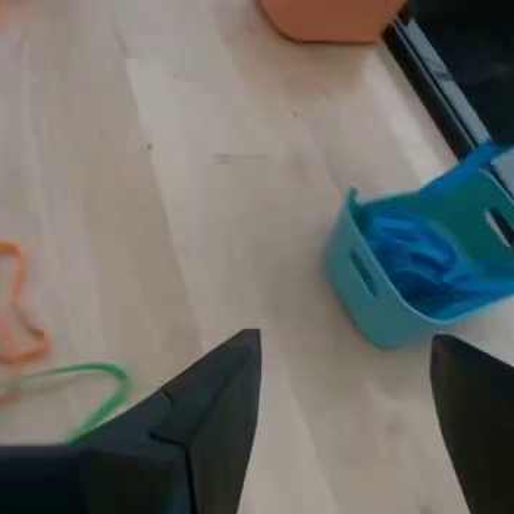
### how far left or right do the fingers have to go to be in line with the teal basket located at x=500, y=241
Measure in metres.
Best guess: 0.139 m to the right.

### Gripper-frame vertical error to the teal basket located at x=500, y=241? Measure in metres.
It's 0.056 m down.

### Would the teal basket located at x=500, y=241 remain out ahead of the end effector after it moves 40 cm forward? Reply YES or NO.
NO

